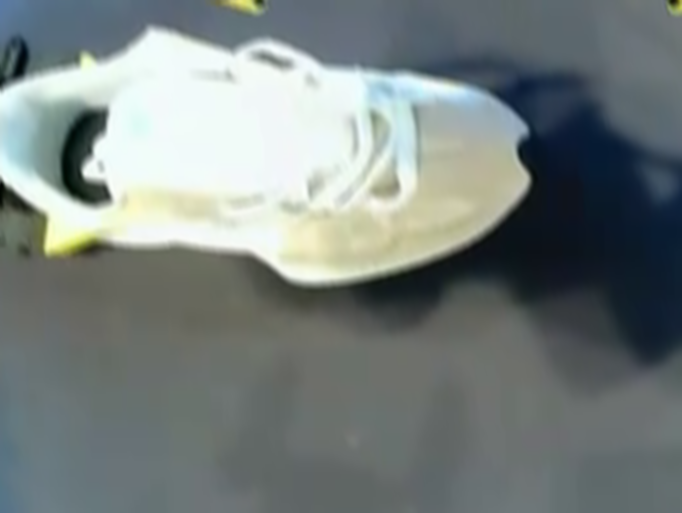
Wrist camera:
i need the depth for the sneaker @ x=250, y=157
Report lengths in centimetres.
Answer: 22.8
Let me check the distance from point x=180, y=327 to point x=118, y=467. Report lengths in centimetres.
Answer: 11.5
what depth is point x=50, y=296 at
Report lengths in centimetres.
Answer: 35.0
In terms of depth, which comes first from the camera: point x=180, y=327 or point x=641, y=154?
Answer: point x=641, y=154
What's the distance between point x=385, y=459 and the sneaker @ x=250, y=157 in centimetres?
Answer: 18.8
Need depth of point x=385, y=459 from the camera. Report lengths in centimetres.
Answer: 30.6
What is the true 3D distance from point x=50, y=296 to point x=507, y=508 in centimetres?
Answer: 32.8
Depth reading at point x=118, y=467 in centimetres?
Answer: 33.6
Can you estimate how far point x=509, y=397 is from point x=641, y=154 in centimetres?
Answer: 16.5
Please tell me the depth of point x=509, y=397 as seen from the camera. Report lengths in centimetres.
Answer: 29.4
